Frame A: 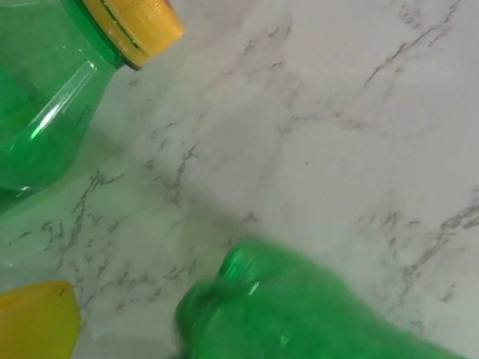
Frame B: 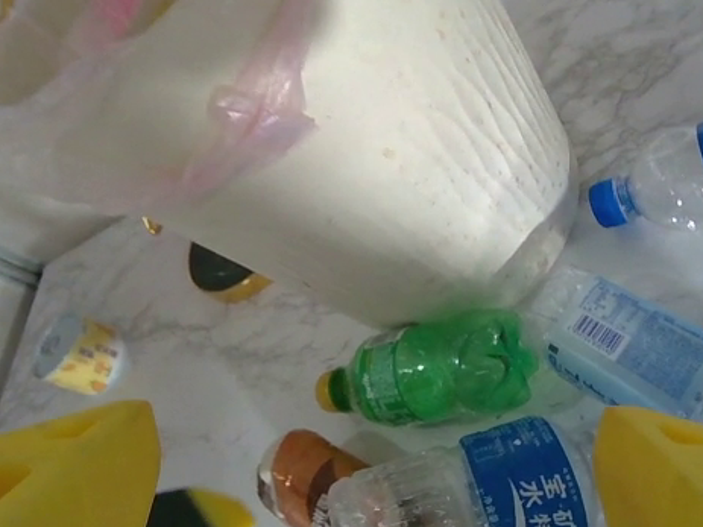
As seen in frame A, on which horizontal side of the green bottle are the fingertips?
right

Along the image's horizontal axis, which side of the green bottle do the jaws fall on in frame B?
left

